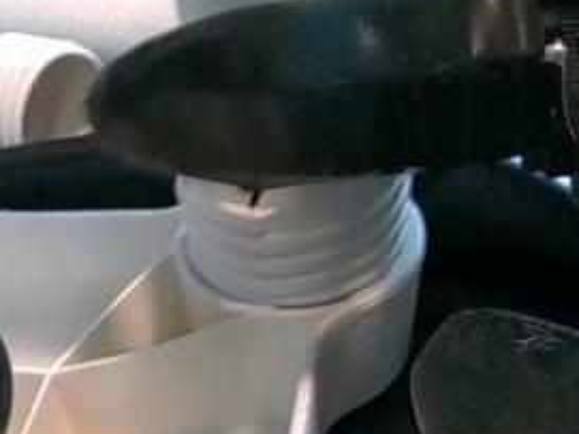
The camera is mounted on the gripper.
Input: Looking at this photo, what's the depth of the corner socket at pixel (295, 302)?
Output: Estimated at 18.3 cm.
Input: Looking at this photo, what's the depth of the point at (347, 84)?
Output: Estimated at 13.1 cm.
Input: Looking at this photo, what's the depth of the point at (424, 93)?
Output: Estimated at 13.2 cm.
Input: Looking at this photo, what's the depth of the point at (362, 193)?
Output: Estimated at 17.8 cm.
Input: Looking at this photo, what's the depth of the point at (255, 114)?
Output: Estimated at 13.4 cm.
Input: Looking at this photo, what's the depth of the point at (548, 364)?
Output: Estimated at 8.2 cm.
